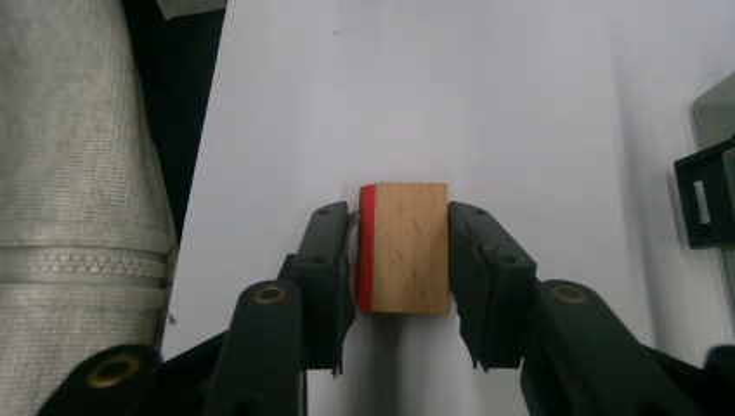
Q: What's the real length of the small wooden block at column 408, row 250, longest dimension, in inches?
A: 1.2 in.
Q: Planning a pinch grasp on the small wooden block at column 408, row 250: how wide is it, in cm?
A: The small wooden block at column 408, row 250: about 2.0 cm.
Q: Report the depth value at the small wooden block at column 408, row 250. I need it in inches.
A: It's 3.4 in away.
